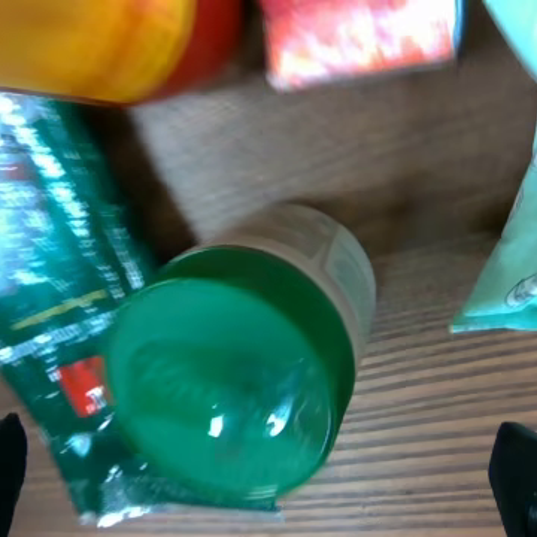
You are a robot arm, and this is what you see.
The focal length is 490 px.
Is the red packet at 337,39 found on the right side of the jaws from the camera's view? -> yes
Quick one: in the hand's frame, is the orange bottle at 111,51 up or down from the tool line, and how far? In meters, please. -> Move 0.070 m up.
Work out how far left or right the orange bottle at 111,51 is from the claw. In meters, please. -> Approximately 0.035 m left.
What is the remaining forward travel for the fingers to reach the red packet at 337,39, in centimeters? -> 8.0 cm.
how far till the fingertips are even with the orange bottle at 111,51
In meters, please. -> About 0.052 m.
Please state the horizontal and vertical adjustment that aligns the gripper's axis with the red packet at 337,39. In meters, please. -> Move the gripper 0.022 m right and 0.073 m up.
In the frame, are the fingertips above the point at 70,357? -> No.
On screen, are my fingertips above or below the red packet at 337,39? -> In the picture, the fingertips are below the red packet at 337,39.
